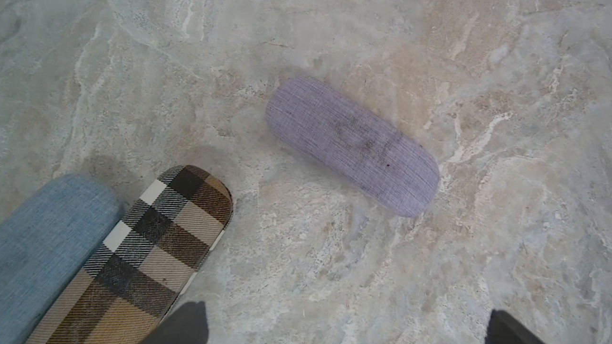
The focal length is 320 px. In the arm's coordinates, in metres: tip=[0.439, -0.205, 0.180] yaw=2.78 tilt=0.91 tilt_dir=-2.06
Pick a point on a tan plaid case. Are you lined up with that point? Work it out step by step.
Tan plaid case: pixel (117, 300)
Where the gripper would land if lowered vertically: (315, 297)
Error right in the picture ≈ -0.125 m
Error up in the picture ≈ 0.000 m
Picture right, in the arm's axes = (cos(yaw), sin(yaw)) = (cos(2.78), sin(2.78)) = (-0.935, 0.354)
Picture up, in the arm's axes = (-sin(yaw), cos(yaw)) = (-0.354, -0.935)
Move = error right * picture right + error up * picture up = -0.125 * (-0.935, 0.354) + 0.000 * (-0.354, -0.935) = (0.117, -0.044) m
New position = tip + move = (0.439, -0.205) + (0.117, -0.044) = (0.556, -0.249) m
Distance to move = sqrt(0.117^2 + (-0.044)^2) = 0.125 m
Lined up (within 0.02 m)? 0.125 >= 0.02, so no
